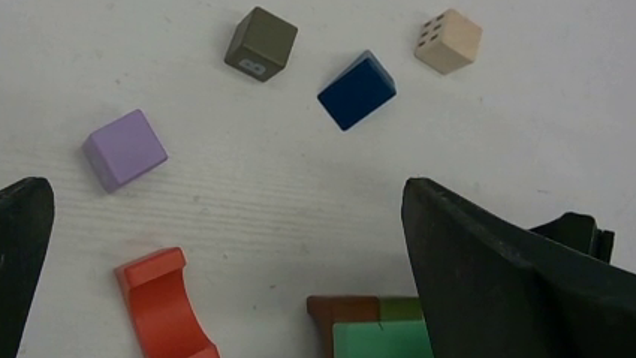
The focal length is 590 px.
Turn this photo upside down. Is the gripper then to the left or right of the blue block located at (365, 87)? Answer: Right.
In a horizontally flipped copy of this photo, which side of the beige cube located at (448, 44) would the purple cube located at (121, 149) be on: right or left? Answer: Right.
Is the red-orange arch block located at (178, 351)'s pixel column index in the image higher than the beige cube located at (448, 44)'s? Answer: No.
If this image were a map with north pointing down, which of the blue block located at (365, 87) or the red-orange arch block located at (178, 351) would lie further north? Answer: The red-orange arch block.
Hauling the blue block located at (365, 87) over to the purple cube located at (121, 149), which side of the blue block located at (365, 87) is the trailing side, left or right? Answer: Right.
